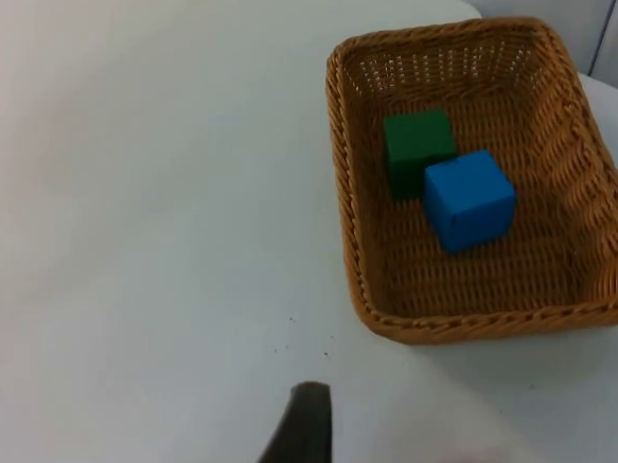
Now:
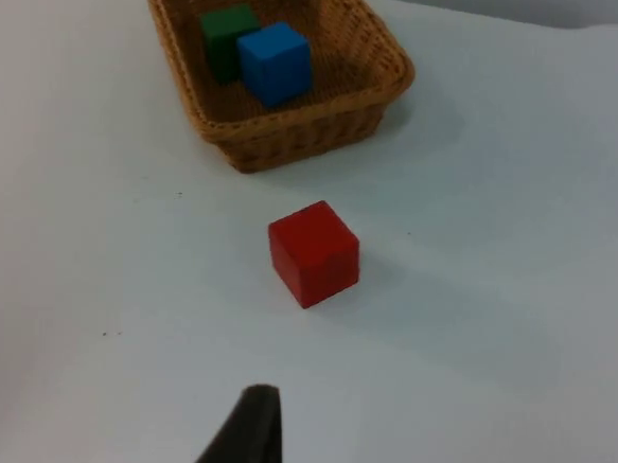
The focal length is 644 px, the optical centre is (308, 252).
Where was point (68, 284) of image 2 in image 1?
[186, 461]
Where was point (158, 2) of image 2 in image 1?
[338, 88]
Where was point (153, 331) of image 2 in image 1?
out of view
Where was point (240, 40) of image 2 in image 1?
[428, 172]
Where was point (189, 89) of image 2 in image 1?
[357, 246]
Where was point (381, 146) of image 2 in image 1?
[583, 343]
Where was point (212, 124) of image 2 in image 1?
[377, 315]
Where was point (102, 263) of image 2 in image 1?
[225, 440]
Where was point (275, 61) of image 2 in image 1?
[468, 215]
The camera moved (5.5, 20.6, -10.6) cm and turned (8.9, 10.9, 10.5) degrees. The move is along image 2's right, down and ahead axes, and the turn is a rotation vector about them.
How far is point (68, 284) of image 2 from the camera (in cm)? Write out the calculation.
Match in image 1: (186, 461)
Lens distortion: small
Without the rotation = (186, 461) rotated by (-8.9, -10.9, -10.5) degrees = (96, 627)
Shift in y = 627 - 284 = 343 px
Pixels from centre = 627 - 252 = 375 px
Depth = (focal length * move down - pixels from centre * move ahead) / shift = (644 * 20.6 - 375 * (-10.6)) / 343 = (13266.4 - (-3975)) / 343 = 17241.4 / 343 = 50.3 cm
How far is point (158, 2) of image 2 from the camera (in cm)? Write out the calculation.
Match in image 1: (338, 88)
Lens distortion: small
Without the rotation = (338, 88) rotated by (-8.9, -10.9, -10.5) degrees = (195, 198)
Shift in y = 198 - 2 = 196 px
Pixels from centre = 198 - 252 = -54 px
Depth = (focal length * move down - pixels from centre * move ahead) / shift = (644 * 20.6 - (-54) * (-10.6)) / 196 = (13266.4 - 572.4) / 196 = 12694 / 196 = 64.8 cm
